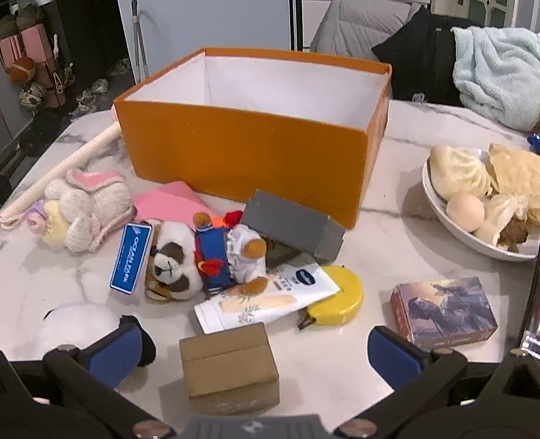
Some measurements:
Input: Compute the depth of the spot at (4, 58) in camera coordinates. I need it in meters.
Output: 1.969 m
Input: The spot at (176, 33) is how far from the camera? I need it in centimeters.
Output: 168.0 cm
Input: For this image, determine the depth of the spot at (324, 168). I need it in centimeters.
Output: 32.4 cm
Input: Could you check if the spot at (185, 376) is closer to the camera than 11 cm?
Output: no
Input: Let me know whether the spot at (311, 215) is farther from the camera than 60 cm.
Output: no
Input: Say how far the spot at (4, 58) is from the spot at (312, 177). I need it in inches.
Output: 116.5 in
